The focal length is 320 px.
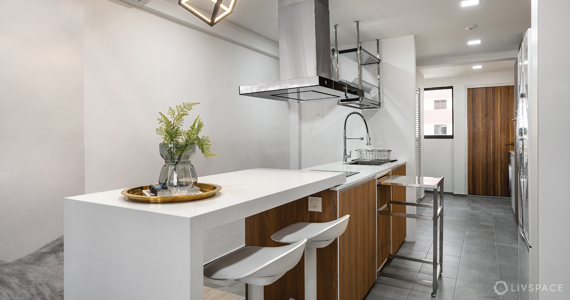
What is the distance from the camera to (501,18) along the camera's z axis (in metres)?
3.42

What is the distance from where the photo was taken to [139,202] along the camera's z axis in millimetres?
1216

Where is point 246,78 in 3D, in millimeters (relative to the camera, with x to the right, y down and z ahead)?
(-473, -881, 4008)

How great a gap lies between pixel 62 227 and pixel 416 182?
8.75 feet

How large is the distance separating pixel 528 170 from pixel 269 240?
1559 mm

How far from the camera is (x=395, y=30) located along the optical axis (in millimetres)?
3846

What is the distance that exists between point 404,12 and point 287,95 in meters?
1.54

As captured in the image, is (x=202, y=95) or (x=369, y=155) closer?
(x=202, y=95)

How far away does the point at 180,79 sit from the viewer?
122 inches

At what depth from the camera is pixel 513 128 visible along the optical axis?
6152 mm

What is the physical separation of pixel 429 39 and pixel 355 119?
4.54 feet

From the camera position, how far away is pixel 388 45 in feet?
13.6

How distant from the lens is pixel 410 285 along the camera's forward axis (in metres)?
2.73

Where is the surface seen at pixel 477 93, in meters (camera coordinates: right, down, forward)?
(3.82, -1.13, 6.43)

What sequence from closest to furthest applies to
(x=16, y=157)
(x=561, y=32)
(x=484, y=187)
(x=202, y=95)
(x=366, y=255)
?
(x=561, y=32)
(x=16, y=157)
(x=366, y=255)
(x=202, y=95)
(x=484, y=187)

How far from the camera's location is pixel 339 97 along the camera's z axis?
9.86 feet

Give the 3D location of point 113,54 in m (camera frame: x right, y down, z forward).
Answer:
(-1.33, -0.74, 2.51)

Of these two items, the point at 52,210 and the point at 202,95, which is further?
the point at 202,95

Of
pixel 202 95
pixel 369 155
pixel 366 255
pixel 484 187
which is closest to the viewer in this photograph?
pixel 366 255

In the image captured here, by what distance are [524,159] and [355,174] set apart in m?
1.10

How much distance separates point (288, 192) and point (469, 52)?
15.2 ft

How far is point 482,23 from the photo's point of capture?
357cm

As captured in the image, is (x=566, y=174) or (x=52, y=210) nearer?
(x=566, y=174)
